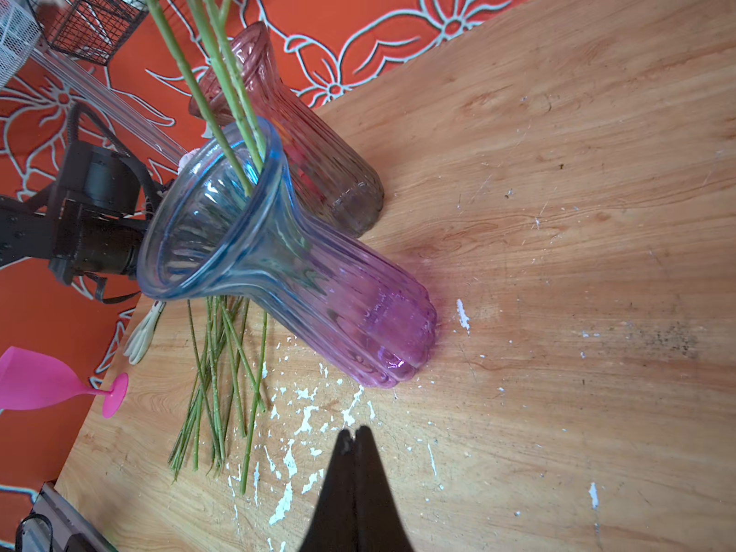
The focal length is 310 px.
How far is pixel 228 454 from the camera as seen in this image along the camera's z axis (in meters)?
0.37

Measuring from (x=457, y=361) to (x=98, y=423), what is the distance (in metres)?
0.67

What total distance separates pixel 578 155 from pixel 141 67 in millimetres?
811

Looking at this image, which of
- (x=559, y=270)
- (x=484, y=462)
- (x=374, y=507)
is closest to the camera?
(x=374, y=507)

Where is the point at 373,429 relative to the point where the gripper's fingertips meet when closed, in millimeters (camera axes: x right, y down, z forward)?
(9, 85, 195)

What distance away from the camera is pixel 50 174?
2.008 feet

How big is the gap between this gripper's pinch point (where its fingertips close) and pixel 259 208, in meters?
0.09

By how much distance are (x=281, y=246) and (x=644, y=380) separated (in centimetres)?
24.4

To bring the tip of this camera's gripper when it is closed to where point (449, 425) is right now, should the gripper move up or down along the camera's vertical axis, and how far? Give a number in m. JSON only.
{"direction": "down", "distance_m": 0.067}

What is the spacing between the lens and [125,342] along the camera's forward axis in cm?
63.5

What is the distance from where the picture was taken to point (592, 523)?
7.79 inches

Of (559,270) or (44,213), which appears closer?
(559,270)

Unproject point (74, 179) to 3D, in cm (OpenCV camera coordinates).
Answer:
(-30.1, -9.2, 30.1)

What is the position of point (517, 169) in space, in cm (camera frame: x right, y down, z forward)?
(15.2, -10.3, 32.1)

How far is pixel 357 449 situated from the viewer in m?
0.08

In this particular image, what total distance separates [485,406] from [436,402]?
40 millimetres

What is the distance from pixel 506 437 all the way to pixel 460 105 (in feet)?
1.18

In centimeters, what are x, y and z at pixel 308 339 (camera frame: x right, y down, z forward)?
(-4.2, 4.1, 21.5)

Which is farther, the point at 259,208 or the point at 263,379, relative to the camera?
the point at 263,379

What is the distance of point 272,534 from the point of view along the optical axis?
0.30 metres

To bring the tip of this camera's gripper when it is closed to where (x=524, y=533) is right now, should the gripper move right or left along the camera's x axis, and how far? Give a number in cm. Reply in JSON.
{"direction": "right", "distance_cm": 10.7}

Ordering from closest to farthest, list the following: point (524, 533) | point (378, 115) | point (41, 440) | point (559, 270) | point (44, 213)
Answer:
point (524, 533) < point (559, 270) < point (44, 213) < point (378, 115) < point (41, 440)

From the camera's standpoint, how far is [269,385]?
14.85 inches

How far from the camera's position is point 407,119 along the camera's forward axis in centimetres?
44.6

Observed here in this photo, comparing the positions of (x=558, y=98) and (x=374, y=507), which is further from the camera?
(x=558, y=98)

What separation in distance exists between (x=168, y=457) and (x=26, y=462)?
39.6cm

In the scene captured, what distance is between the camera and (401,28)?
0.49 m
